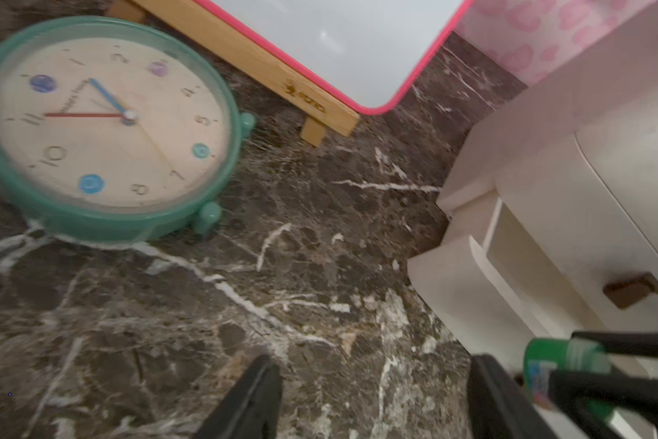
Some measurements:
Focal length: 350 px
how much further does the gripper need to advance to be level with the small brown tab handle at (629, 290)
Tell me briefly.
Roughly 0.157 m ahead of the tips.

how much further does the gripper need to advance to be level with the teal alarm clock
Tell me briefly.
Roughly 0.125 m ahead of the tips.

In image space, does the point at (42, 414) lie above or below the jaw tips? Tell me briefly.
In the image, the point at (42, 414) is below the jaw tips.

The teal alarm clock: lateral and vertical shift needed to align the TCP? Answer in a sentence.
Move the gripper 0.149 m to the left and 0.021 m up.

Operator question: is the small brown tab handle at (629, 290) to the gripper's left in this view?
Nope.

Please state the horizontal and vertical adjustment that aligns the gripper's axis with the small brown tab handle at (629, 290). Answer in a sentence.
To center the small brown tab handle at (629, 290) on the tool axis, the gripper moves 0.212 m to the right and 0.126 m down.

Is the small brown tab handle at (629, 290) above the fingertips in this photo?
Yep.

